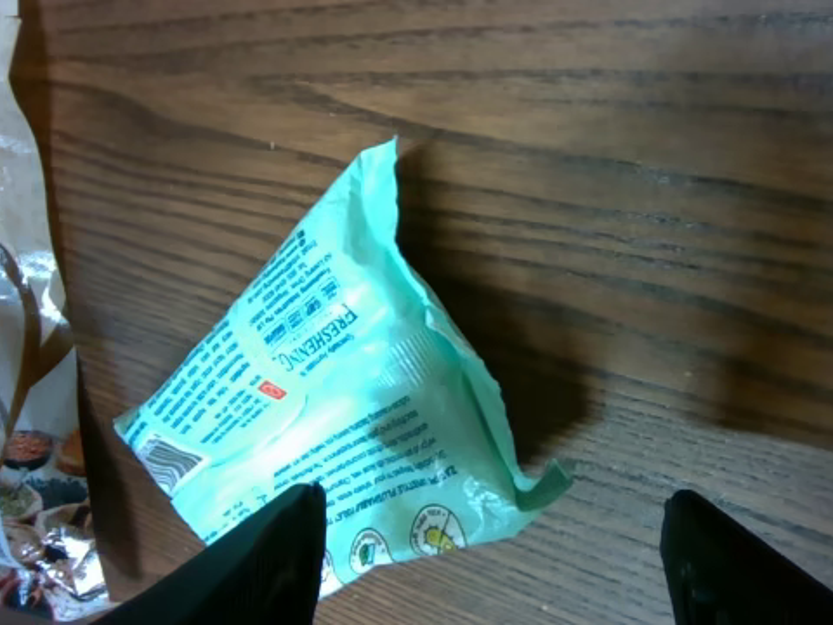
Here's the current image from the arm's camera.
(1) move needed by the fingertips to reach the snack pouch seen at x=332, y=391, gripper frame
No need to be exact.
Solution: 3 centimetres to the left; 1 centimetre up; 3 centimetres forward
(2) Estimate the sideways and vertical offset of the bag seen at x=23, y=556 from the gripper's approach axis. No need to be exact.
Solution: 16 centimetres to the left and 8 centimetres down
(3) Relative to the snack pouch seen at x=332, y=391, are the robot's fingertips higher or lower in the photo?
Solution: lower
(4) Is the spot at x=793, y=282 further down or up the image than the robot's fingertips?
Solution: up
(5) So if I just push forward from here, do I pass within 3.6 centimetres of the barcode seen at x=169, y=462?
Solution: nope
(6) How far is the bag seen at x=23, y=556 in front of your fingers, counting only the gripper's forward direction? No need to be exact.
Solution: 7 centimetres
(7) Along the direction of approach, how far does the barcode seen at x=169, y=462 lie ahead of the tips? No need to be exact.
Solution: 4 centimetres
